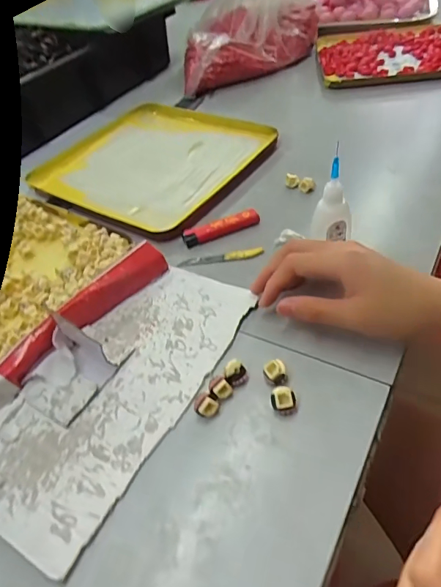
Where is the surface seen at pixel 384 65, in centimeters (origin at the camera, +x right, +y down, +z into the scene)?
(25.1, -34.9, 66.7)

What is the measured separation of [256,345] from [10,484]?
19.1 cm

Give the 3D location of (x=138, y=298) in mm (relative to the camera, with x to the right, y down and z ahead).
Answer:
(-72, 4, 383)

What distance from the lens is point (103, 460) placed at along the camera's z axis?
0.284 metres

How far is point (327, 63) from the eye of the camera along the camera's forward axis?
26.48 inches

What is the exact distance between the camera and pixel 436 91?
0.622 meters

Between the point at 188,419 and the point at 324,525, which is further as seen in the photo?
the point at 188,419

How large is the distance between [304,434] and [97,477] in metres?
0.136

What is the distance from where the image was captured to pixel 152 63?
732 millimetres

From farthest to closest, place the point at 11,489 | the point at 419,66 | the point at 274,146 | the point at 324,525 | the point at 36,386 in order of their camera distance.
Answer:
1. the point at 419,66
2. the point at 274,146
3. the point at 36,386
4. the point at 11,489
5. the point at 324,525

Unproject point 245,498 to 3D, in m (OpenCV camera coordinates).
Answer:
(0.015, 0.123, 0.260)

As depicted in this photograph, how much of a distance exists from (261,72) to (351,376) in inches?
21.83

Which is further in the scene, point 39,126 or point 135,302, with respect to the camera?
point 39,126

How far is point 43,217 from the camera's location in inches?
18.48

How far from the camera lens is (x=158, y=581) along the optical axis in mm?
233

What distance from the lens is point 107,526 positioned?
0.839ft

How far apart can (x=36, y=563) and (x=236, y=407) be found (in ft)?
0.481

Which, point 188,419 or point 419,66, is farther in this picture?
point 419,66

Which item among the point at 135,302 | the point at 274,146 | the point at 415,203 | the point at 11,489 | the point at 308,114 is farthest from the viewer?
the point at 415,203

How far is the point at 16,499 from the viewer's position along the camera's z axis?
10.70 inches

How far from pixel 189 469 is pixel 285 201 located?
311mm

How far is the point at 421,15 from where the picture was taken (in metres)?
0.777

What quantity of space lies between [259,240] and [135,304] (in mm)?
140
